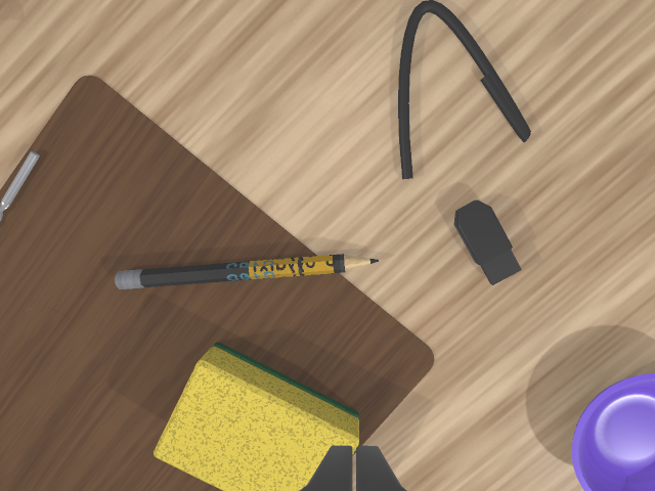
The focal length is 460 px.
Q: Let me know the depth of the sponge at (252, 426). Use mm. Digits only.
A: 224
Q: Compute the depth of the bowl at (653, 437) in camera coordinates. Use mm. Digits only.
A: 237
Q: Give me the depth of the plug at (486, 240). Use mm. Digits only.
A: 223
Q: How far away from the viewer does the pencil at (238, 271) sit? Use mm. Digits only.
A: 235
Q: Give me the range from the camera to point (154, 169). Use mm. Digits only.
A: 240
